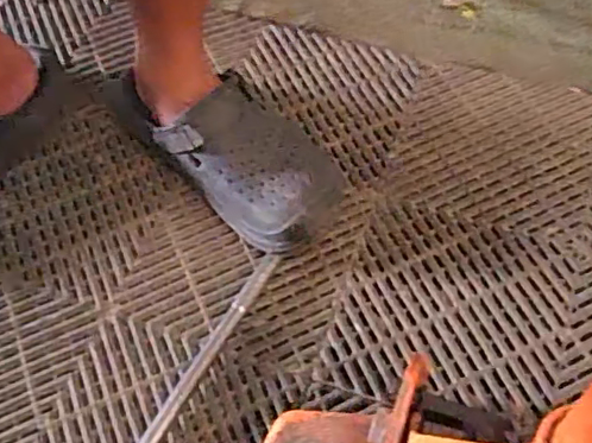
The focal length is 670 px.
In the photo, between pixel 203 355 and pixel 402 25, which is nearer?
pixel 203 355

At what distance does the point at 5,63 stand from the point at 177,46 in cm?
19.6

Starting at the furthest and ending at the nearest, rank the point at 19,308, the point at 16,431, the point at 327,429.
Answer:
the point at 19,308 > the point at 16,431 > the point at 327,429

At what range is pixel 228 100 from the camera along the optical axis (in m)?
0.647

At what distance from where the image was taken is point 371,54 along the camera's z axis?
77.7 cm

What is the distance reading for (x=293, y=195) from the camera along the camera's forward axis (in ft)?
1.995

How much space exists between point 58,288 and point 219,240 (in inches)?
6.26

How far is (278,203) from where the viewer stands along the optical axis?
608mm

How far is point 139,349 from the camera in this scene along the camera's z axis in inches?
24.09

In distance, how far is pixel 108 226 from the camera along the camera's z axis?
2.241 ft

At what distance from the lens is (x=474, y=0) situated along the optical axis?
82.3cm

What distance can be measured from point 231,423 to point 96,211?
0.263 metres

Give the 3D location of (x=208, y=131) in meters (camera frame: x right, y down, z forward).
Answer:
(-0.082, -0.085, 0.631)

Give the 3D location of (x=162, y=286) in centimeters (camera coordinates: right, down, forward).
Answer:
(-12.7, 6.2, 64.4)

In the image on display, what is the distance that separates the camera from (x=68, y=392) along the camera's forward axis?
59.3 cm

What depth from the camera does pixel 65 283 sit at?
0.654 meters

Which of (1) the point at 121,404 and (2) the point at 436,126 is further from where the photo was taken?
(2) the point at 436,126

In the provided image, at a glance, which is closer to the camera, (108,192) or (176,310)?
(176,310)

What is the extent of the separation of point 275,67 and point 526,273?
368 mm

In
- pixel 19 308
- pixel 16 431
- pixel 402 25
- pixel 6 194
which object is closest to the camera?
pixel 16 431

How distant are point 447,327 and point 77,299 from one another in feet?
1.139

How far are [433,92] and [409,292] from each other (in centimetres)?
25.2

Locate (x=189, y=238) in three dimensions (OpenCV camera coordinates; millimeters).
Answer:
(-105, 16, 668)
